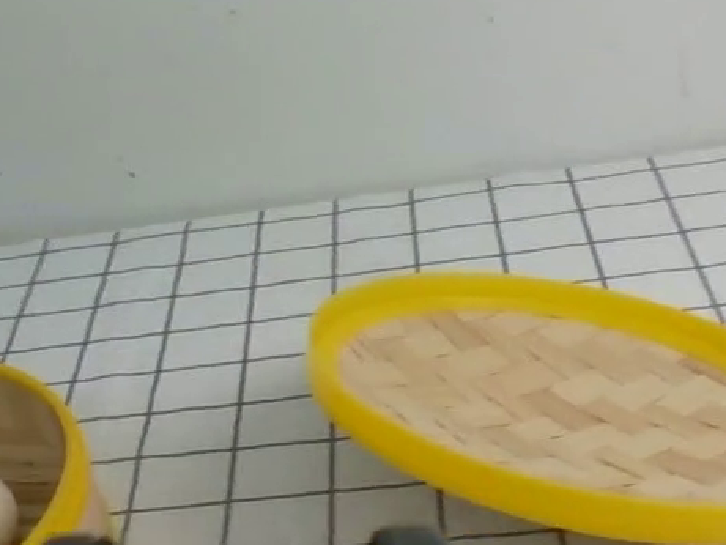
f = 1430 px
**Question:** how far between the spot at (643, 88) and the spot at (446, 229)
[centimeters]
**Answer:** Roughly 14.4 cm.

**Question:** Find the real distance, not the image one, between the spot at (219, 356) and the spot at (93, 126). [centimeters]
**Answer:** Around 21.1 cm, point to point.

**Question:** From where this photo was taken, how far away is the spot at (93, 126), in centimeters?
**Answer:** I'd say 89.5 cm.

**Question:** What's the range from the camera to the spot at (364, 460), in centimeters?
**Answer:** I'd say 66.8 cm.

**Question:** Please determine how far apart the spot at (229, 51) and the spot at (364, 460) are. [centimeters]
**Answer:** About 31.0 cm, straight-line.

**Question:** How far away does the spot at (643, 88) sit from the point where this was shot, in centimeters?
**Answer:** It's about 87.5 cm away.

**Question:** Would the spot at (219, 356) be more than 40 cm from the camera in this shot? (yes/no)
**Answer:** Yes

